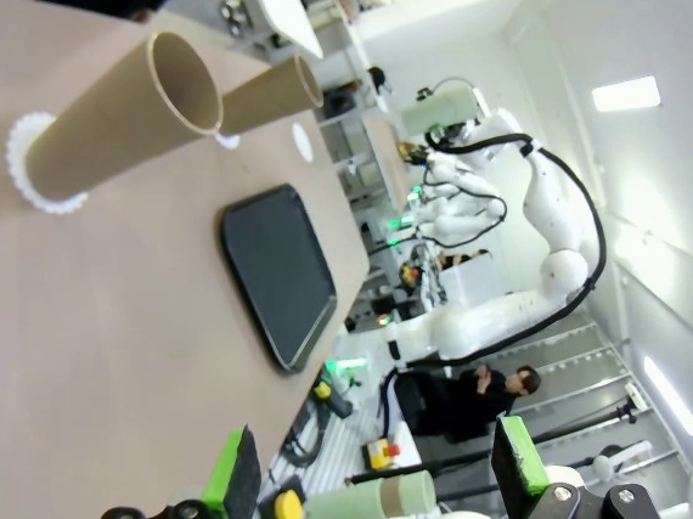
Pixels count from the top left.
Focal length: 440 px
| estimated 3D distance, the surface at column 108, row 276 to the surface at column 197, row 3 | 317.5 centimetres |
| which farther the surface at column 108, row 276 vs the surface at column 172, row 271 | The surface at column 172, row 271 |
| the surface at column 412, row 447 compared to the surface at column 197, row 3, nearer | The surface at column 412, row 447 |
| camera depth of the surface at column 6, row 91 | 28.4 centimetres |
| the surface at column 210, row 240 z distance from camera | 55.0 centimetres |
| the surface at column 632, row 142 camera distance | 276.9 centimetres |
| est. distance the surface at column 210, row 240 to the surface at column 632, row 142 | 332.3 centimetres |
